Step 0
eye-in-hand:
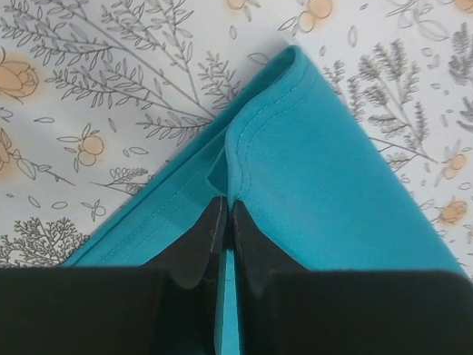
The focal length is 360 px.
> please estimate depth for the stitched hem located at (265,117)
Along the camera's viewing axis, the stitched hem located at (265,117) is 6.9 in out.
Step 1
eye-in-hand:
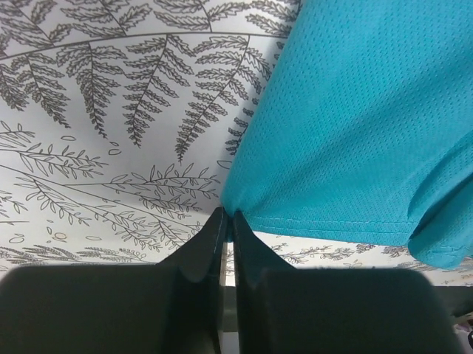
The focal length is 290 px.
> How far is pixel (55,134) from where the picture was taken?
The camera sees pixel (55,134) at a depth of 4.2 in.
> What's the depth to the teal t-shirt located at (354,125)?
In camera coordinates, the teal t-shirt located at (354,125) has a depth of 4.6 in.
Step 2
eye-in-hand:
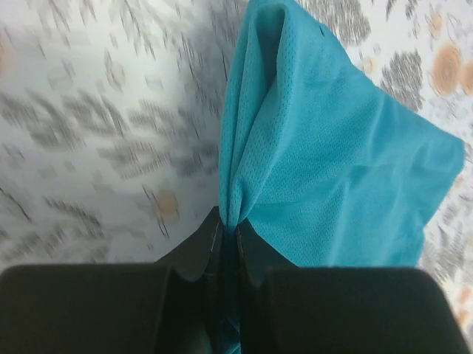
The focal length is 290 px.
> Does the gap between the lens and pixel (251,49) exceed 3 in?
yep
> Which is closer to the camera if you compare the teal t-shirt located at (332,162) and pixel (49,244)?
Of the teal t-shirt located at (332,162) and pixel (49,244), the camera is closer to pixel (49,244).
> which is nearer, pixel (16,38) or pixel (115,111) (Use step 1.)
Of pixel (16,38) and pixel (115,111), the lower depth value goes to pixel (16,38).
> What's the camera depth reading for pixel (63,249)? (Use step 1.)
Pixel (63,249) is at a depth of 6.5 in.
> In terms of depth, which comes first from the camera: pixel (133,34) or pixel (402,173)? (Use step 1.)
In the comparison between pixel (133,34) and pixel (402,173), the closer to the camera is pixel (133,34).
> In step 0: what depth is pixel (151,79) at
Along the camera's viewing axis, pixel (151,79) is 6.6 in out.
